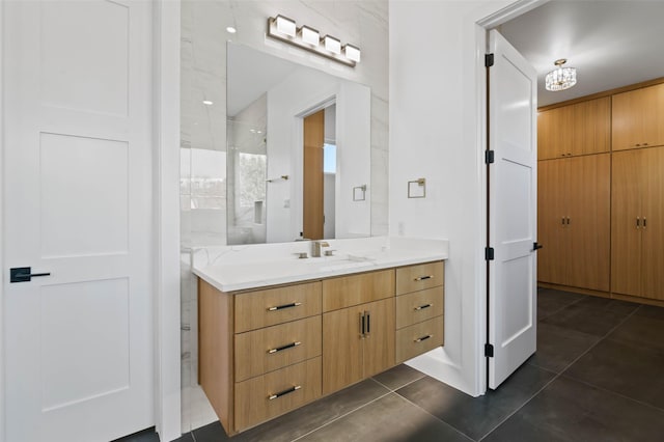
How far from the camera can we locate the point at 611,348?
9.29 ft

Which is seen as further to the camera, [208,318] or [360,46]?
[360,46]

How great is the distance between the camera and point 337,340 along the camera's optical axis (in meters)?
1.68

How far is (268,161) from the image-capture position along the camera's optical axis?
6.86ft

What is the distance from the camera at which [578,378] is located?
92.1 inches

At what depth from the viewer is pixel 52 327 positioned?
62.1 inches

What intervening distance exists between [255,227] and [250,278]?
0.63 m

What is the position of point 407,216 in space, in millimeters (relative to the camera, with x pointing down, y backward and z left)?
(-38, -2619, -619)

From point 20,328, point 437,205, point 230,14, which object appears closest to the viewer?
point 20,328

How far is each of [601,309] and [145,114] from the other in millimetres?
5159

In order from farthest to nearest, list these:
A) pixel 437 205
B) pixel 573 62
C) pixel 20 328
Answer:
pixel 573 62 → pixel 437 205 → pixel 20 328

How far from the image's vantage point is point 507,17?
80.0 inches

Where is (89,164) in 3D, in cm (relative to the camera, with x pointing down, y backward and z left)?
(-29, -166, 126)

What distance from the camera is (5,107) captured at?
145 cm

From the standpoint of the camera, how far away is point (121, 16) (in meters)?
1.72

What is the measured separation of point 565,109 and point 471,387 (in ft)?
15.1

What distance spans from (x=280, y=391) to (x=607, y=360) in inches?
108

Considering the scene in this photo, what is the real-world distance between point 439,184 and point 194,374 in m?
2.03

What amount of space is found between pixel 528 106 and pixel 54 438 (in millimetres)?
3733

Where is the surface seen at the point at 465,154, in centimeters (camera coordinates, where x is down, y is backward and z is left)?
(-46, -218, -91)

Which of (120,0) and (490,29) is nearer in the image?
(120,0)

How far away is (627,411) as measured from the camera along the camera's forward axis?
1.96m

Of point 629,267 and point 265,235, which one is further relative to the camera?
point 629,267
